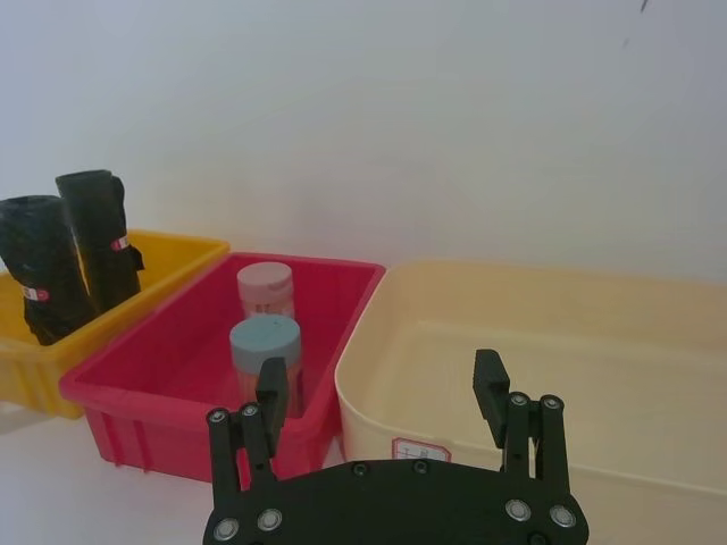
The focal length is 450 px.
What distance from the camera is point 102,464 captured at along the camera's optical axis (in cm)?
31.1

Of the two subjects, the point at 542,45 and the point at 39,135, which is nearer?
the point at 542,45

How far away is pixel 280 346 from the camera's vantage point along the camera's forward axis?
0.299 metres

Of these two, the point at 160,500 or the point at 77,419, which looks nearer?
the point at 160,500

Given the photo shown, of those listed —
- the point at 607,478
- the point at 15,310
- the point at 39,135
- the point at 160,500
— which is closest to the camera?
the point at 607,478

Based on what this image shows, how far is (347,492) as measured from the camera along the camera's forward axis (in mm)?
109

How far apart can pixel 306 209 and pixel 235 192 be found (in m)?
0.096

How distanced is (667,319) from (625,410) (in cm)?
11.0

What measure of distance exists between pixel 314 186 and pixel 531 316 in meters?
0.278

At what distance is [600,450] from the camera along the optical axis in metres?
0.328

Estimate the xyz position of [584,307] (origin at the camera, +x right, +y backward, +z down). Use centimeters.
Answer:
(21.1, -42.9, 3.3)

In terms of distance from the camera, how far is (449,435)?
0.340 metres

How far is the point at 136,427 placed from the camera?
0.923ft

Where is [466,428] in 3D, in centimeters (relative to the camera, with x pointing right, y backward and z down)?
(7.9, -34.7, 12.2)

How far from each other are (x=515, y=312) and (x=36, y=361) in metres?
0.408

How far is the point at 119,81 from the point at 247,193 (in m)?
0.206

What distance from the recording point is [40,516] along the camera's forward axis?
0.913 ft

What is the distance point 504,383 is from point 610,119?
13.94 inches

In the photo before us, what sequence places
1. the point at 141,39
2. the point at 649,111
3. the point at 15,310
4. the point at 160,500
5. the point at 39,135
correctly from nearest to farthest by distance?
the point at 160,500
the point at 649,111
the point at 15,310
the point at 141,39
the point at 39,135

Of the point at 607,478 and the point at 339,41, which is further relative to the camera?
the point at 339,41

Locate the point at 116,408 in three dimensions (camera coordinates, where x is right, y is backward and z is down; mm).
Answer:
(-152, -270, 83)

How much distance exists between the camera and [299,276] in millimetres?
471

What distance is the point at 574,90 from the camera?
40.5cm
